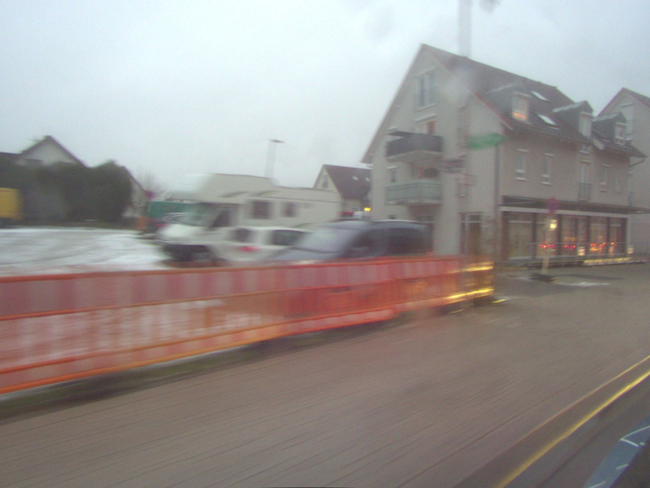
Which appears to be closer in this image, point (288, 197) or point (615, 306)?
point (615, 306)

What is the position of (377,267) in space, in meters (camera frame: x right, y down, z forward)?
(0.81, 0.36, 6.29)

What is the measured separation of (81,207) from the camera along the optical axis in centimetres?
2728

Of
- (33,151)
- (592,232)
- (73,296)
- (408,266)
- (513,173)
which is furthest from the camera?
(33,151)

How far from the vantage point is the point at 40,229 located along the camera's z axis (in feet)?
71.7

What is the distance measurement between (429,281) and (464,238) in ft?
3.42

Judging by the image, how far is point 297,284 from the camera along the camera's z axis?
5359 millimetres

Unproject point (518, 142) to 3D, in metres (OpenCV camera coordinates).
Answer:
(10.14, -5.15, 21.52)

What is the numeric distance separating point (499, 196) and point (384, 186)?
934cm

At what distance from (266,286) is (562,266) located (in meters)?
21.0

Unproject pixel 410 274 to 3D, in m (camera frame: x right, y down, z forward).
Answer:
(1.56, 0.54, 7.46)

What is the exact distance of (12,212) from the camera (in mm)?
22993

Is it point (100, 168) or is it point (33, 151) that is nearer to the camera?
point (100, 168)

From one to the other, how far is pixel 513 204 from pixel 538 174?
9.39 ft

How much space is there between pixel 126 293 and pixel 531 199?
74.9 feet

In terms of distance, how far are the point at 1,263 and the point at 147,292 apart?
935 centimetres

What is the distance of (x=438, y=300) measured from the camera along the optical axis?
7.99 meters

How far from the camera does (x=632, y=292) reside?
1242 cm

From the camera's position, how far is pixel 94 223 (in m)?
27.5

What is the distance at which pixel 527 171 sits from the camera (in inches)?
870

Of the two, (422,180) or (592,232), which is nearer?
(422,180)

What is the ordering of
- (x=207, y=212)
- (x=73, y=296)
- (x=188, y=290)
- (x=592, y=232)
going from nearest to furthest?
(x=73, y=296), (x=188, y=290), (x=207, y=212), (x=592, y=232)

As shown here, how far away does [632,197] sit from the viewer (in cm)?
2826
